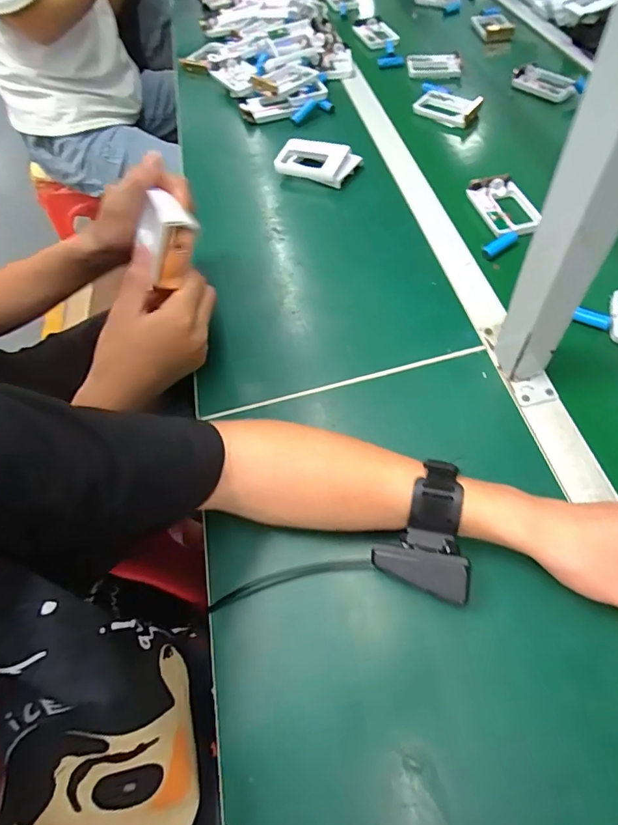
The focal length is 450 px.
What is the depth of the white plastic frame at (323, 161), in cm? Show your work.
Endpoints: (279, 151), (355, 170)
Physical size ≈ 11.2 cm
Size in pixels = sqrt((355 - 279)^2 + (170 - 151)^2) = 78 px
Distance = focal length * physical size / size in pixels = 450 * 11.2 / 78 = 64.6 cm
